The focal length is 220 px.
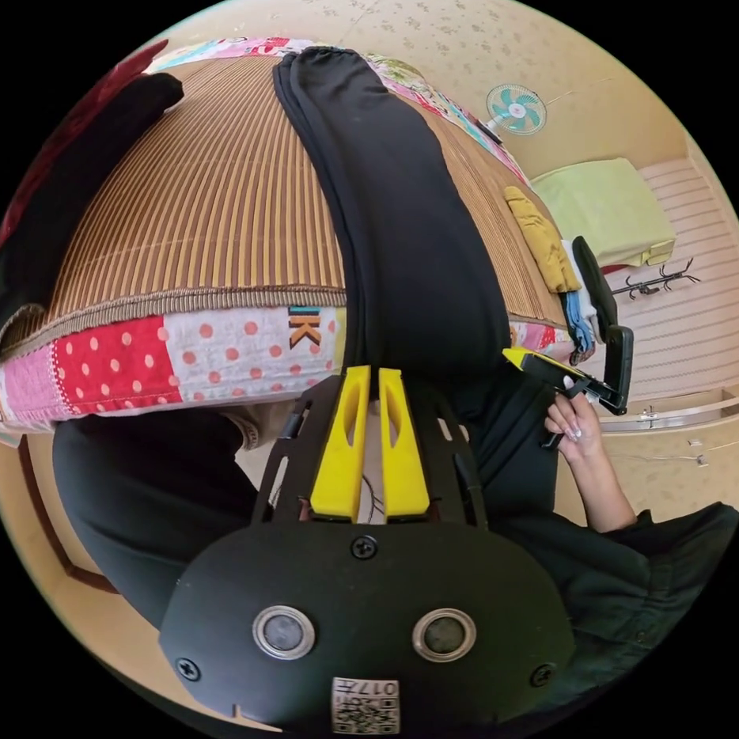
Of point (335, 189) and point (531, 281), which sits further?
point (531, 281)

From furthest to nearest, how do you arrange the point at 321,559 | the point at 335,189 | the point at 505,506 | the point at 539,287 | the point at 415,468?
the point at 539,287, the point at 505,506, the point at 335,189, the point at 415,468, the point at 321,559

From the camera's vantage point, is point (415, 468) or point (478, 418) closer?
point (415, 468)

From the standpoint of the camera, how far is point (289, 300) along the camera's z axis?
0.427ft

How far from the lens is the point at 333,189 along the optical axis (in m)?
0.15

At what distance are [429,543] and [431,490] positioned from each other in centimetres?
2.1

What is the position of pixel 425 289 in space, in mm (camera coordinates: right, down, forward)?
(48, -68, 182)

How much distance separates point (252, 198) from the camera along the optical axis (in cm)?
12.3

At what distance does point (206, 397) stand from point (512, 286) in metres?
0.40

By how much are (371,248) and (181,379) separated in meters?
0.16

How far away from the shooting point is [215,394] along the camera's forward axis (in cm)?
12.8

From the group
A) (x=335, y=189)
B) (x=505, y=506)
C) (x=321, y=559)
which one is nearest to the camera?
(x=321, y=559)

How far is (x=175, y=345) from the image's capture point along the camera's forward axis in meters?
0.10

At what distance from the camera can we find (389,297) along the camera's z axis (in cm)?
16.8

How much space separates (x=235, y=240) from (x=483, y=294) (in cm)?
23.2

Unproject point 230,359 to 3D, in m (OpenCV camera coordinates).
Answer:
(-0.086, -0.006, 0.123)

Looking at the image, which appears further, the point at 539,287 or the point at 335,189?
the point at 539,287

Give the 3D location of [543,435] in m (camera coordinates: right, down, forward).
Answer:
(0.291, 0.109, 0.295)

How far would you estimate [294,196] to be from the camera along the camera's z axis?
141mm

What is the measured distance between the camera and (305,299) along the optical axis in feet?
0.44

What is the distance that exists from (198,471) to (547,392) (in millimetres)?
518

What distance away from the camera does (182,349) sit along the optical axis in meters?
0.10

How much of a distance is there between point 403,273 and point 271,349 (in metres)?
0.12
